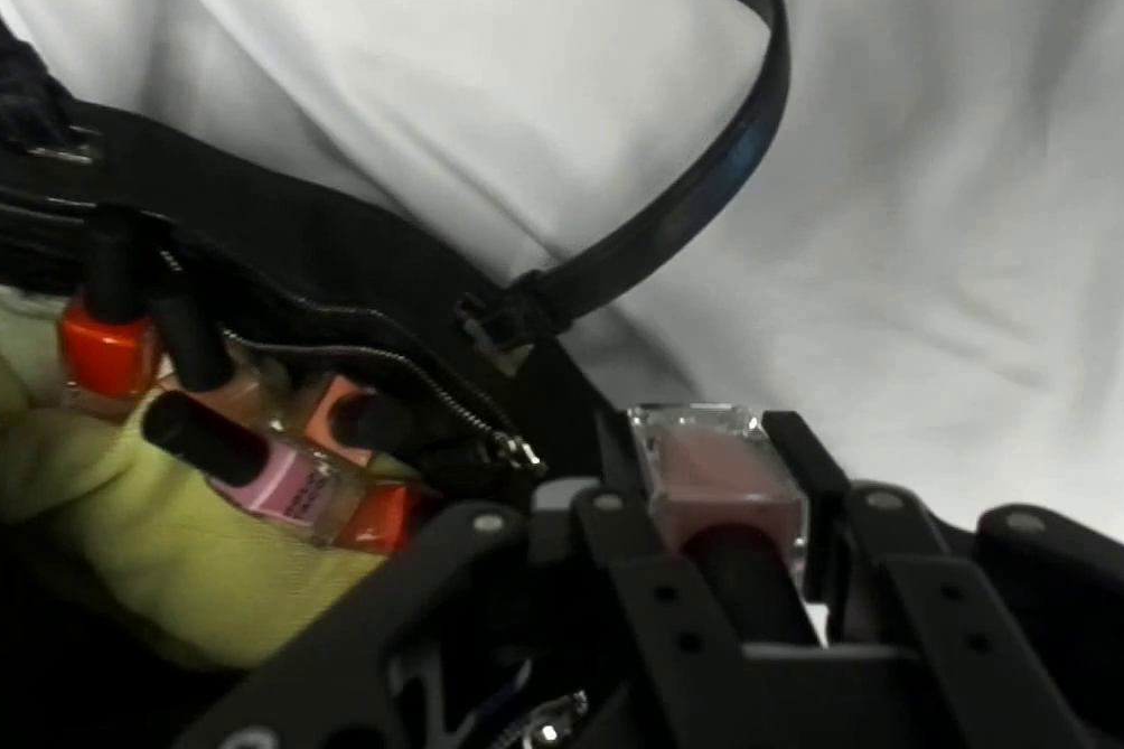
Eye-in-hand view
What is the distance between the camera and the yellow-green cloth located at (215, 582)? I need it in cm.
28.7 cm
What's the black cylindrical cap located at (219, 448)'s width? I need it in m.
0.017 m
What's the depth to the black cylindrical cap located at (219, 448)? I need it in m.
0.243 m
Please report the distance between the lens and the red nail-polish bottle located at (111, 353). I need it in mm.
259 mm
